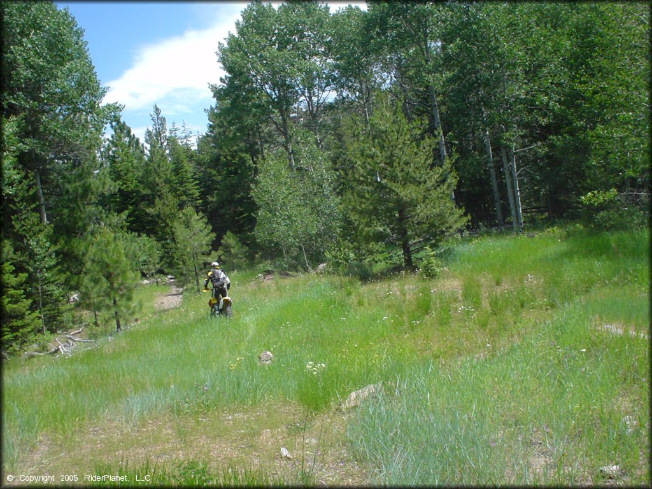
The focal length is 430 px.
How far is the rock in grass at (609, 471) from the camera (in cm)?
334.0
